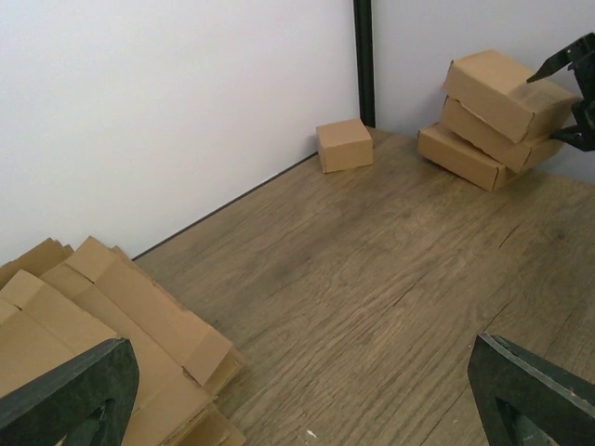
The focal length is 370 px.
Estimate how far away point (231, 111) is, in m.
0.707
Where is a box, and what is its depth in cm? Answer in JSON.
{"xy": [346, 149], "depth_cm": 74.5}
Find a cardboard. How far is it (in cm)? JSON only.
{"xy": [523, 155], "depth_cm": 56.8}
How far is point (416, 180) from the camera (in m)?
0.699
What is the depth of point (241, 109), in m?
0.719
